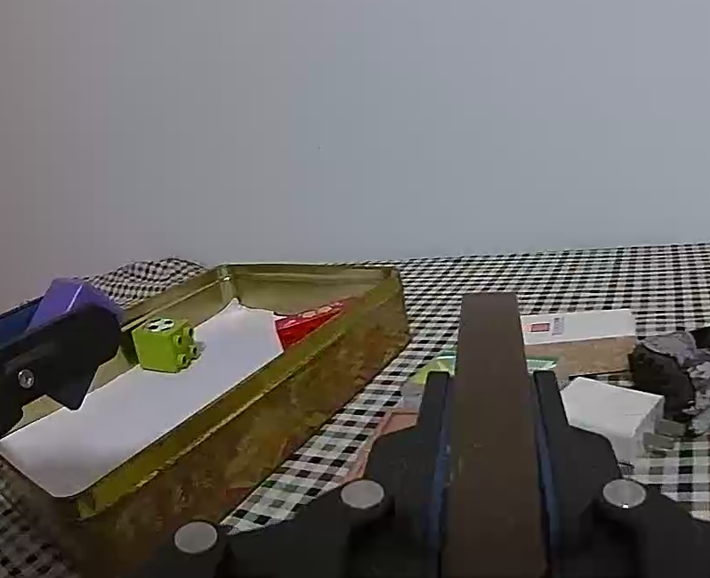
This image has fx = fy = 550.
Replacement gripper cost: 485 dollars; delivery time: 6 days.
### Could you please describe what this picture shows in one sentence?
A gripper holds a long brown bar above a table with a checkered cloth, where a gold-coloured tray holds colourful items and various other objects lie to the right.

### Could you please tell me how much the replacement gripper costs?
485 dollars

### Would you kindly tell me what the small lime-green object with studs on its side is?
A toy building block

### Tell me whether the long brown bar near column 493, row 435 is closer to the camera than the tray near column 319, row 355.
Yep

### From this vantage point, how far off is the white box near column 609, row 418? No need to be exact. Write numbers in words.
Twenty-one centimetres

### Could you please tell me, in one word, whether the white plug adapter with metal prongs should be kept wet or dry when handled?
Dry

